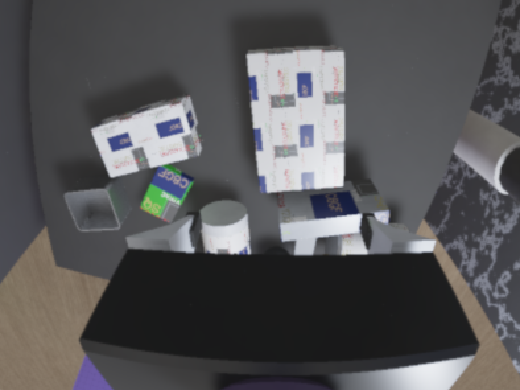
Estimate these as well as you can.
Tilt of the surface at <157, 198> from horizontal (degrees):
0 degrees
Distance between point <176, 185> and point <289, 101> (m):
0.185 m
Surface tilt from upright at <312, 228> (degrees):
89 degrees
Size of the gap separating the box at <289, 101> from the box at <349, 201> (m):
0.020 m
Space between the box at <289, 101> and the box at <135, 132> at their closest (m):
0.066 m
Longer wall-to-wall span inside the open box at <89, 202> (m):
0.069 m
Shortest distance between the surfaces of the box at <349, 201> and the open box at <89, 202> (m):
0.209 m
